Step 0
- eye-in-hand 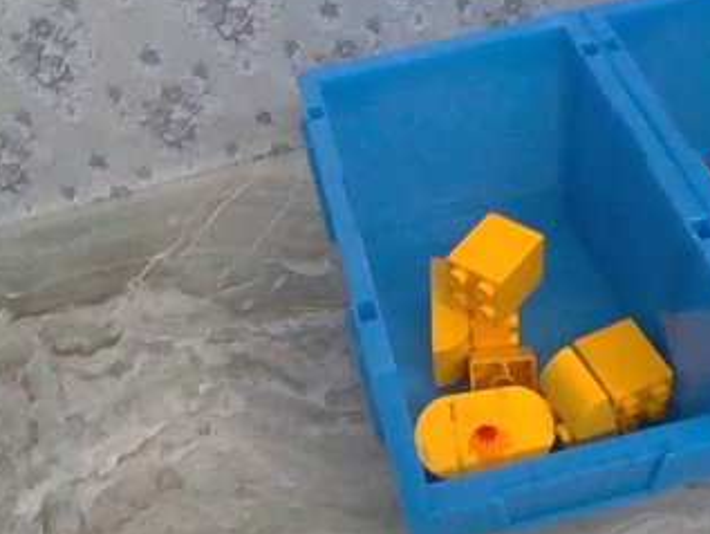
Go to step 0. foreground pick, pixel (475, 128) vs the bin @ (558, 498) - the bin @ (558, 498)
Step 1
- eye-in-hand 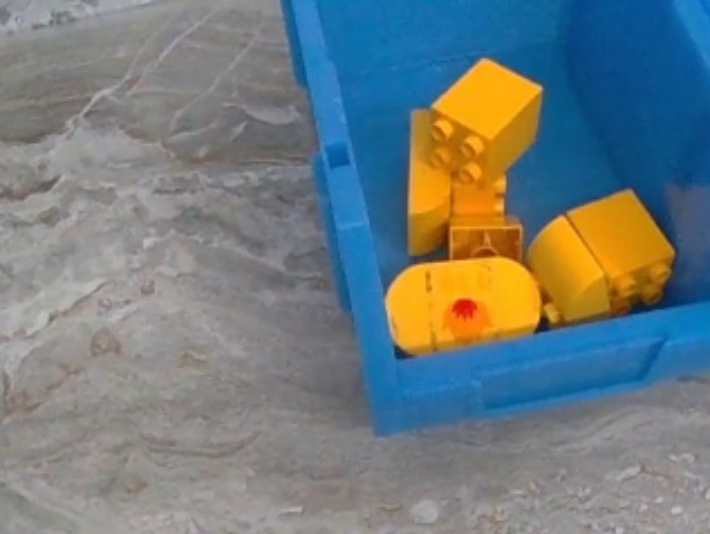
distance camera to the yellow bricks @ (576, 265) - 339 mm
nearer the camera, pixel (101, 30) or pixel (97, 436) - pixel (97, 436)
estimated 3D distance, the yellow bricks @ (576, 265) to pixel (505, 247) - 55 mm
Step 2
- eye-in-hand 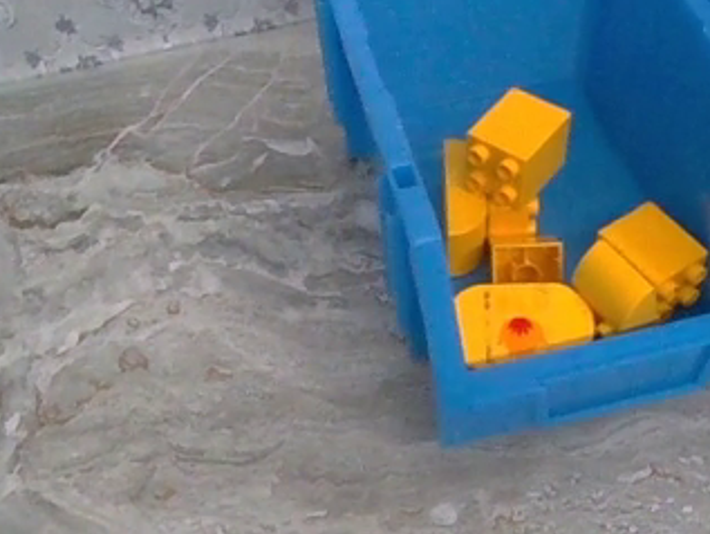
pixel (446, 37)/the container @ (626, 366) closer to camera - the container @ (626, 366)
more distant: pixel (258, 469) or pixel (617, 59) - pixel (617, 59)
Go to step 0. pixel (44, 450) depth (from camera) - 472 mm
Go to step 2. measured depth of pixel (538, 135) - 397 mm
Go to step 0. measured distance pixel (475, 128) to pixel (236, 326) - 176 mm
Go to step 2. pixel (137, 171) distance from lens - 505 mm
